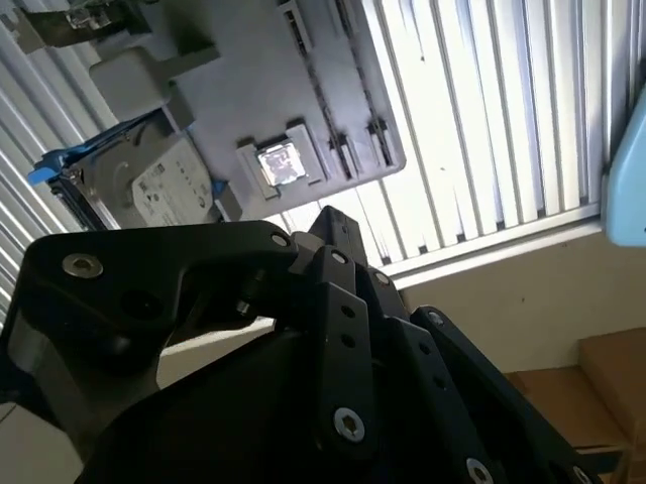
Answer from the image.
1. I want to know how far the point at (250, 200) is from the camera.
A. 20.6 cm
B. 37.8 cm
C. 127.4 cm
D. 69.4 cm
B
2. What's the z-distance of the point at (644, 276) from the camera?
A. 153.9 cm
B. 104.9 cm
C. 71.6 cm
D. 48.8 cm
D
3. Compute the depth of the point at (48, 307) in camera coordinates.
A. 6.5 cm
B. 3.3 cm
A
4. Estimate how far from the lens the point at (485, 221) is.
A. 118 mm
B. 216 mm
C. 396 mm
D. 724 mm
C
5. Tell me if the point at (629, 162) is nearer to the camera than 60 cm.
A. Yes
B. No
A
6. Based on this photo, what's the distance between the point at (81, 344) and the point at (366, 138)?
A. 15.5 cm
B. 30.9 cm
B
